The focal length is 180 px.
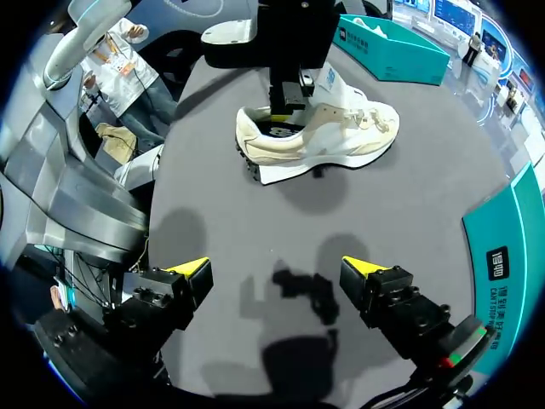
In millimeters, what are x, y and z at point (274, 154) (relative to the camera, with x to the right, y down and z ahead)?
(-3, -56, 239)

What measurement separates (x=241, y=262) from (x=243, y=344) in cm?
13.4

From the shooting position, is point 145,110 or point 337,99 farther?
point 145,110

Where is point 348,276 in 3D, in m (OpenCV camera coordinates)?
(0.045, 0.050, 0.097)

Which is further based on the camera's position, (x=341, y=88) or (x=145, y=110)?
(x=145, y=110)

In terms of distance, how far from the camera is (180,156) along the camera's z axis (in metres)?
0.37

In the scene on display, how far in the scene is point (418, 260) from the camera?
199 mm

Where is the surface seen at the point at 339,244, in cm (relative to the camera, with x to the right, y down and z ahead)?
(8.9, 6.8, 23.9)

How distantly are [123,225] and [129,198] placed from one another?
0.443 feet

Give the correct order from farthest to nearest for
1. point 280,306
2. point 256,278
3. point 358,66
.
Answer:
1. point 358,66
2. point 256,278
3. point 280,306

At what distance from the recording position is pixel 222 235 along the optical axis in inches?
10.84

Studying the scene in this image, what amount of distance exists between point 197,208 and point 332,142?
25.1 cm

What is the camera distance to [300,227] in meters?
0.26

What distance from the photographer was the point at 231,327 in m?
0.21

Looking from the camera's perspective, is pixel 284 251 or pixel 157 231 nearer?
pixel 284 251

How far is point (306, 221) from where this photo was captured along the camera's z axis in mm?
261

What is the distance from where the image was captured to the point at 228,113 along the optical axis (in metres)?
0.40

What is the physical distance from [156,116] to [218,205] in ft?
3.56

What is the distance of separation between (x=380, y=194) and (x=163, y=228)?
0.39 m

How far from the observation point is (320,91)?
18.1 centimetres

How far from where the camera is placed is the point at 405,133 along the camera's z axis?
290 mm

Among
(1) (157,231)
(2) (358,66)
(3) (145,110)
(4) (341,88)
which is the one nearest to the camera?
(4) (341,88)

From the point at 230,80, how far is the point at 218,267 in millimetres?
531
